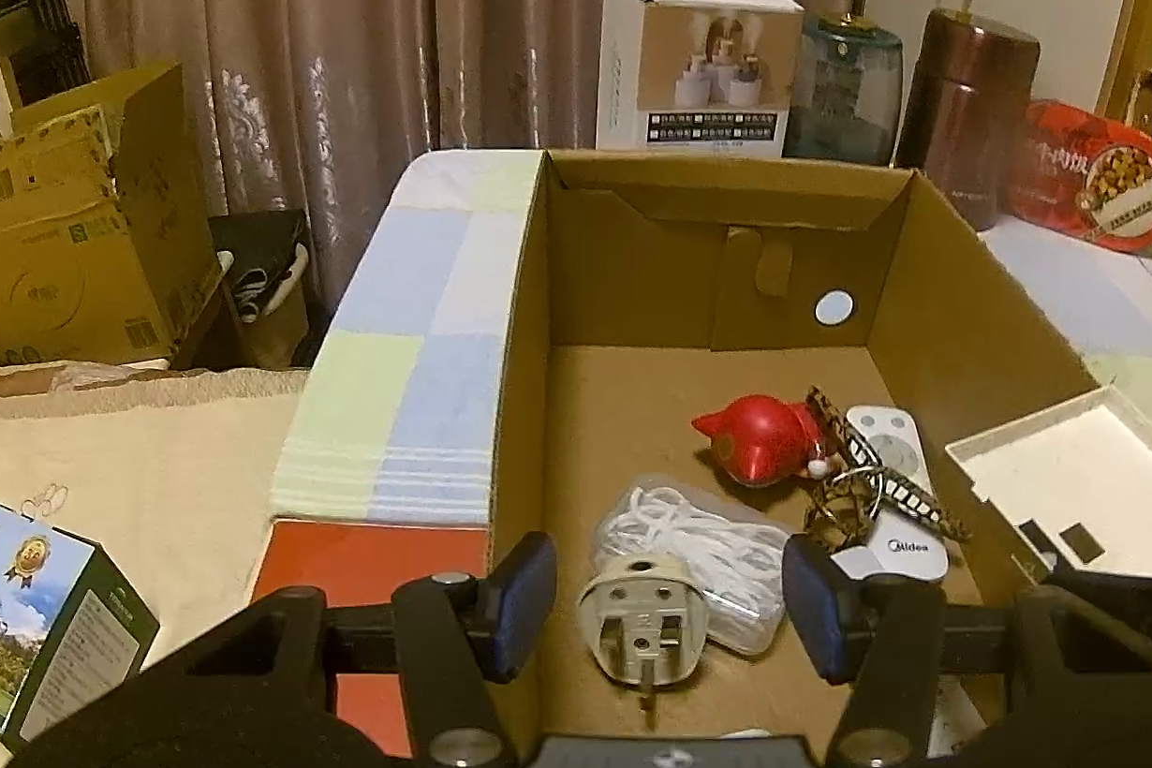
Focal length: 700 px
(1) If the wrist turned the camera toward the red figurine, would it be turning left or right?
A) right B) left
Solution: A)
(2) If the red figurine were knocked straight sideways toward the closer of the photo's left and right edges, which edge would it head for, right or left?
A) right B) left
Solution: A)
